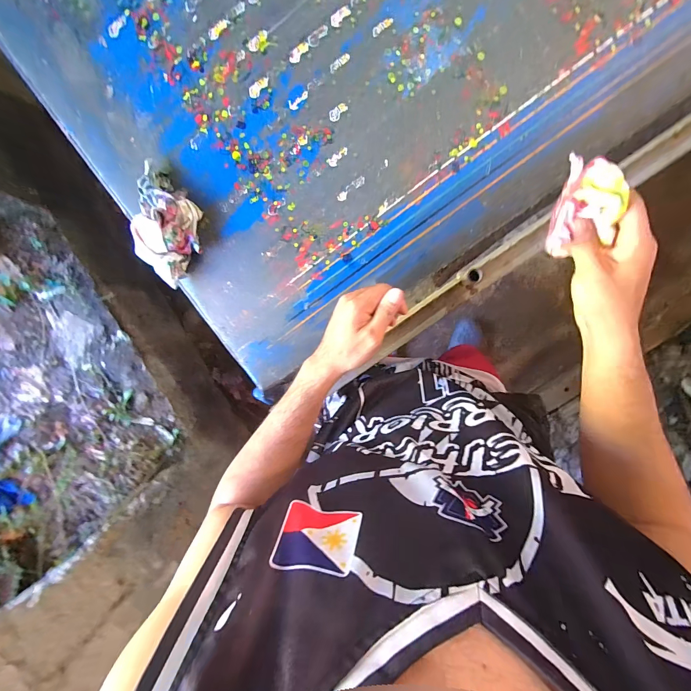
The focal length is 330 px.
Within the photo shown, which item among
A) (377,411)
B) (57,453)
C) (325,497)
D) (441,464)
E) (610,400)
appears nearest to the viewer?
(325,497)

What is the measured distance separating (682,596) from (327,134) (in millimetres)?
604

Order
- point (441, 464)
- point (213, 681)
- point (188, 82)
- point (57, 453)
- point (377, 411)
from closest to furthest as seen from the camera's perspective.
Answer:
point (213, 681) → point (441, 464) → point (377, 411) → point (188, 82) → point (57, 453)

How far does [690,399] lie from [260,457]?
69.67 inches

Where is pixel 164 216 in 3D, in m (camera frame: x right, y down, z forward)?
(-0.268, -0.191, 0.483)

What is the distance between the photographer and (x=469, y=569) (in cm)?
20.3

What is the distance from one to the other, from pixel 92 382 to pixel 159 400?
24.2cm

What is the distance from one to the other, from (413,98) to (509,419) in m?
0.495

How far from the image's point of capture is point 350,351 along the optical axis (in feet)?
1.290

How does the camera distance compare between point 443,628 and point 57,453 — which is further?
point 57,453

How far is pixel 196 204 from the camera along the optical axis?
0.522 m

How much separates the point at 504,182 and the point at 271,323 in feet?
1.357

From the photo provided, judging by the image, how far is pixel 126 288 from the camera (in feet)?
4.025

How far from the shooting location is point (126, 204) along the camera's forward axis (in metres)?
0.546

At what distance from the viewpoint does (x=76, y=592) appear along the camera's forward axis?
646 millimetres

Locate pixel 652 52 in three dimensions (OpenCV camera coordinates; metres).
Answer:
(0.423, -0.403, 0.450)

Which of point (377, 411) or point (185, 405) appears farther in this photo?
point (185, 405)

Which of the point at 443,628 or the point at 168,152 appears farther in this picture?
the point at 168,152

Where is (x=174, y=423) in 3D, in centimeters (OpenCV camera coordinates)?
(-59.0, 26.8, 112.5)

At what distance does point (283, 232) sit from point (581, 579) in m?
0.512

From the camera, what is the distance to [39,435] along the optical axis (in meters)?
1.064

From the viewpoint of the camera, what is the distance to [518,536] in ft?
0.760

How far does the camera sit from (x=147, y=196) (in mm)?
501
